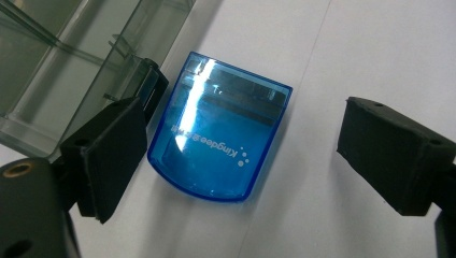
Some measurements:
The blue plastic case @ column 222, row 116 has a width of 4.8cm.
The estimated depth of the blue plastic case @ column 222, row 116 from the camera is 10.3cm.
